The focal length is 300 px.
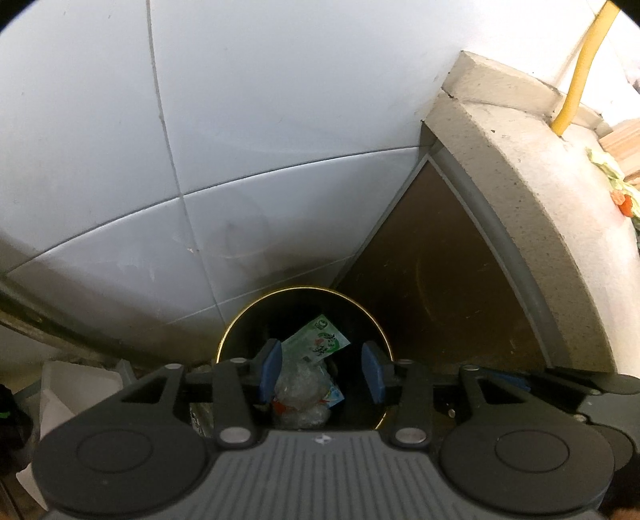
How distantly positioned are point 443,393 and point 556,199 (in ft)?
0.606

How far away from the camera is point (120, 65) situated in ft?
0.296

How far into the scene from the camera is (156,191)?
6.95 inches

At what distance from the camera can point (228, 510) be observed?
37mm

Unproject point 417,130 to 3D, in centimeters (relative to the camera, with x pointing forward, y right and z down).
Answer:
(23.2, 8.6, -12.9)

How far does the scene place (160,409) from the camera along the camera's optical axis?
0.209 feet

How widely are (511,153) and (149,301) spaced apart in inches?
14.74

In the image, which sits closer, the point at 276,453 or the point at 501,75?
the point at 276,453

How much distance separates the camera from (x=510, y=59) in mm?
169

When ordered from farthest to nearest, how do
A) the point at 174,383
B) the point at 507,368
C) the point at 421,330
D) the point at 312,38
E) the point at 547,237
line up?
the point at 421,330
the point at 507,368
the point at 547,237
the point at 312,38
the point at 174,383

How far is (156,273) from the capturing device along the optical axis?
0.845 feet

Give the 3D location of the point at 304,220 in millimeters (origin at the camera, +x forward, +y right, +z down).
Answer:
(296, -17, -56)

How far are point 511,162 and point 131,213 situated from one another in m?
0.273

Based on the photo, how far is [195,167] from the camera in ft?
0.576

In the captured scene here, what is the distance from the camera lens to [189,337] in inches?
17.32

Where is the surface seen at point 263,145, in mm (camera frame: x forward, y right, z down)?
(186, -39, -89)

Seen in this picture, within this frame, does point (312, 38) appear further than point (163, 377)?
Yes

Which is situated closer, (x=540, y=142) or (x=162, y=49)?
(x=162, y=49)

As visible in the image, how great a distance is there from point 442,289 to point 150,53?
0.330 m

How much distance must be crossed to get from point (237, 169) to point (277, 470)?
0.634 ft

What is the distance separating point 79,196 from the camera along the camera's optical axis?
0.141 m

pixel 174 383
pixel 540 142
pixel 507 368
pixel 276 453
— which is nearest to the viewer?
pixel 276 453

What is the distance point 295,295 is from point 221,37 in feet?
1.027
